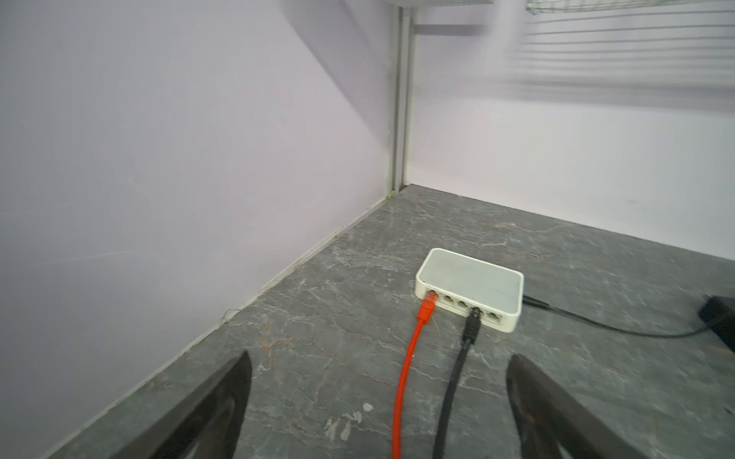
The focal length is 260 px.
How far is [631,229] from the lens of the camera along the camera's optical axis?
407 millimetres

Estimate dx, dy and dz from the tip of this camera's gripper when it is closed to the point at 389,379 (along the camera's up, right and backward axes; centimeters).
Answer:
(-6.9, 1.6, -12.1)

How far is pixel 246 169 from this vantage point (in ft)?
0.979

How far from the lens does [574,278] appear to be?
1.034ft

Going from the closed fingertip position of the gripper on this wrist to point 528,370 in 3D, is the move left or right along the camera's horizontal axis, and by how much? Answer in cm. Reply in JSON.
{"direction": "right", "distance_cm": 5.4}

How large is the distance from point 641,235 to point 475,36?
0.395m

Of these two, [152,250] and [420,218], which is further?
[420,218]

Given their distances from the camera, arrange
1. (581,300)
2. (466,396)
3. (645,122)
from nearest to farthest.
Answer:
(466,396) → (581,300) → (645,122)

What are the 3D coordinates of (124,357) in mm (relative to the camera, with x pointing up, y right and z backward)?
(-114, -230, -240)

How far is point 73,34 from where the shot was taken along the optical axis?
173 mm

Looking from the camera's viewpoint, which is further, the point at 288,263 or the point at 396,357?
the point at 288,263

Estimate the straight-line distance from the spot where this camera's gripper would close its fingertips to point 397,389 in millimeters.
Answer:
133

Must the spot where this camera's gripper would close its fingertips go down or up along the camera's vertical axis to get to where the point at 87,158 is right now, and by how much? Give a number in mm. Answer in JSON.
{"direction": "up", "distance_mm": 98}

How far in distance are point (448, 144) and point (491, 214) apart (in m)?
0.159

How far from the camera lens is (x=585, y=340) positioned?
9.61 inches

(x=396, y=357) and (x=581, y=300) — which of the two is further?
(x=581, y=300)

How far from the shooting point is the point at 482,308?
0.254 m

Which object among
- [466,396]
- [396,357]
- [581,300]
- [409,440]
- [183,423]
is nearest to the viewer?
[183,423]

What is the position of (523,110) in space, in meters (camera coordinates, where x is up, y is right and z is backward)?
(0.180, 0.252, -0.432)

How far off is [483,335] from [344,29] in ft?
1.346

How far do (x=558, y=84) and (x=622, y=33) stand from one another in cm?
8.0

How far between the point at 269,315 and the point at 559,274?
34.6cm

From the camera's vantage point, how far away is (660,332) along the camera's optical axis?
0.251m

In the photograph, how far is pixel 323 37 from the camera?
345mm

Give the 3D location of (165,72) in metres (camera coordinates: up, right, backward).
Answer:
(0.121, -0.174, -0.218)

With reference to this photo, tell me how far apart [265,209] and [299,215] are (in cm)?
6.2

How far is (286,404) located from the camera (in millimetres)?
200
